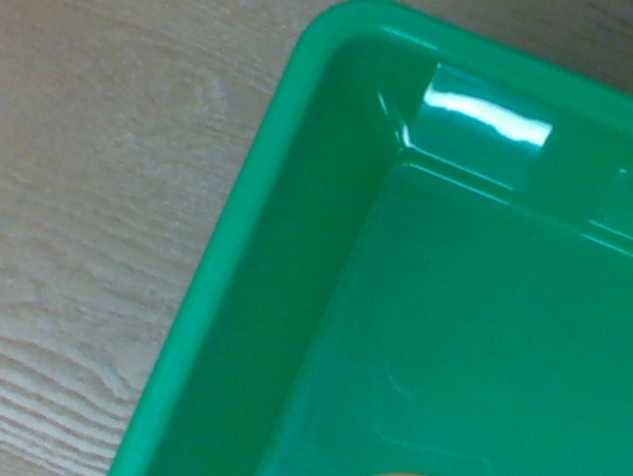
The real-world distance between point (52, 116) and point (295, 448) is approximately 0.185 metres.
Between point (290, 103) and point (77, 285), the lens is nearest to point (290, 103).
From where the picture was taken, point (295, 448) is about 0.449 metres away.
